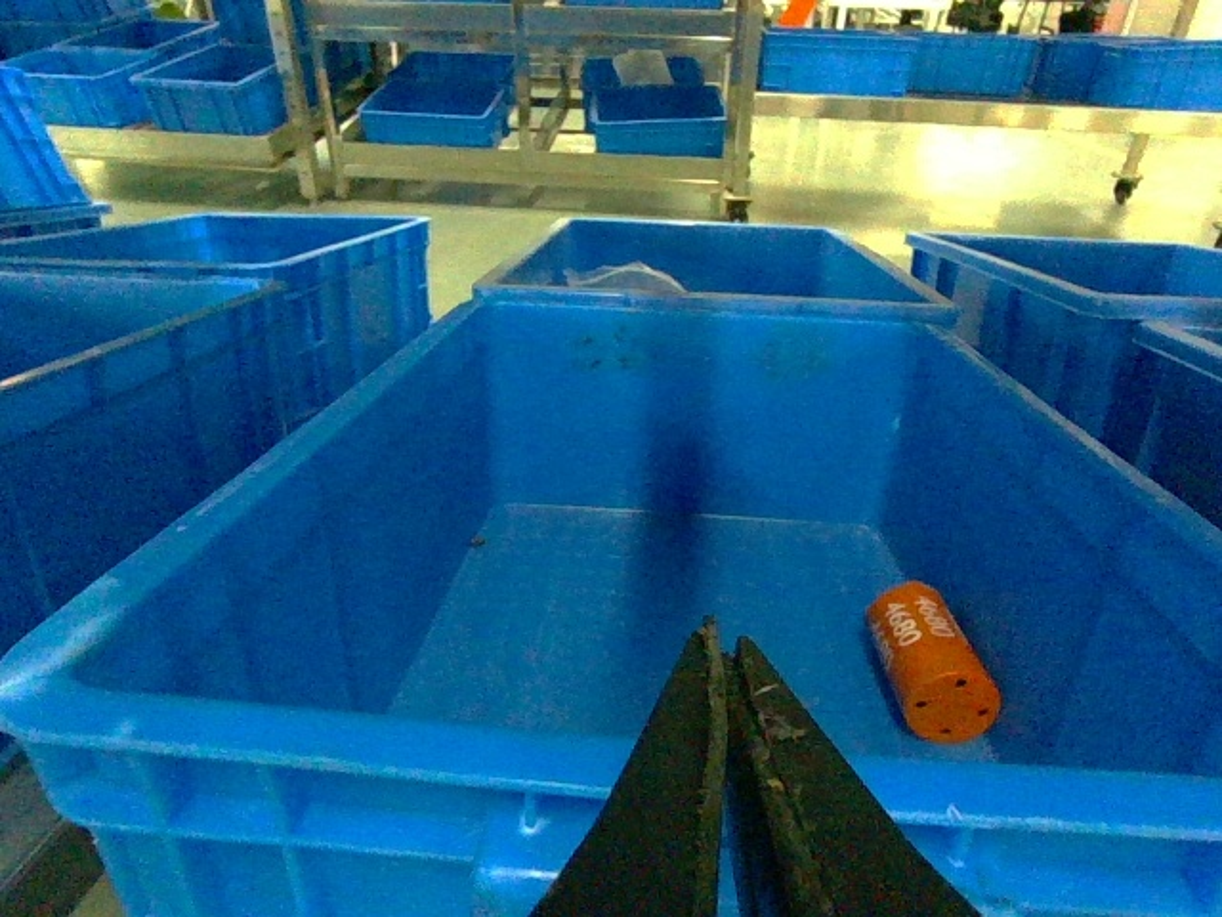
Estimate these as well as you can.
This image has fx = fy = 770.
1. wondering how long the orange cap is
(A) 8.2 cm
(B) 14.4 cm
A
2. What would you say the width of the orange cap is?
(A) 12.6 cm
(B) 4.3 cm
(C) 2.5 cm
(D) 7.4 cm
B
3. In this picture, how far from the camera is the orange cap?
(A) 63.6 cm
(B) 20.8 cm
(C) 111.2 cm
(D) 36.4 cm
D
